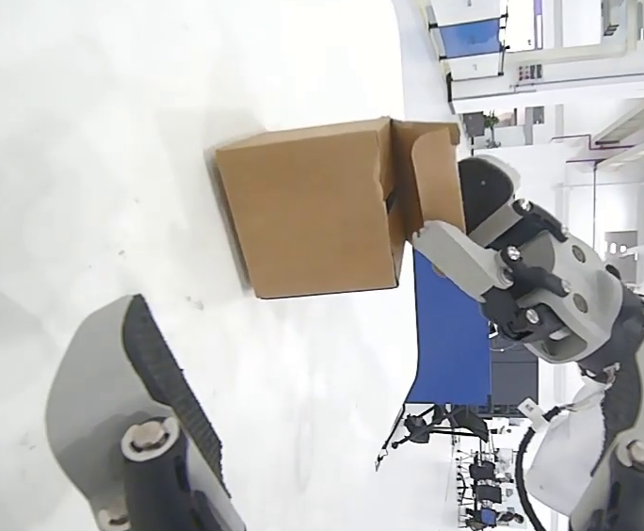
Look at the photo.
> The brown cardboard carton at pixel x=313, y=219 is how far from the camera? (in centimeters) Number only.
23.9
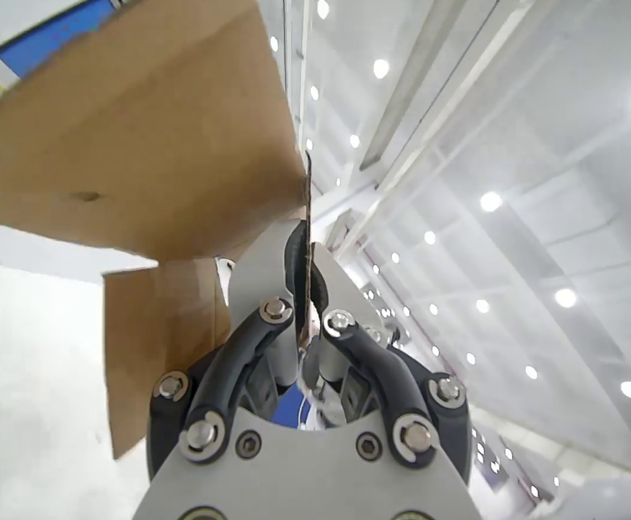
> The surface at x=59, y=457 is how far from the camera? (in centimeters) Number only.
25.1
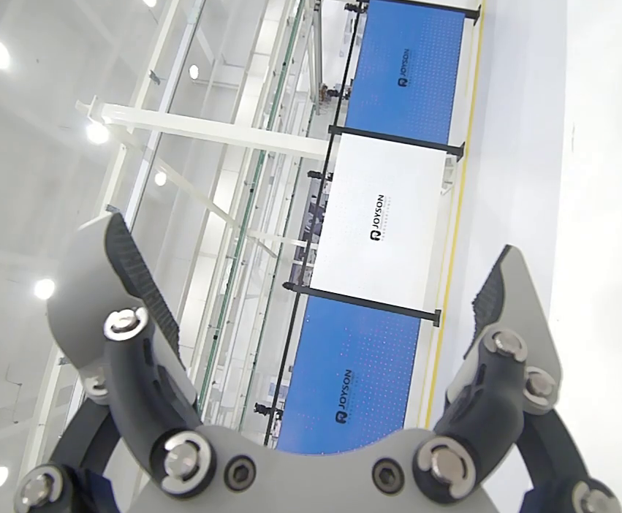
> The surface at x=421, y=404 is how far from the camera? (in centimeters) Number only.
264.5
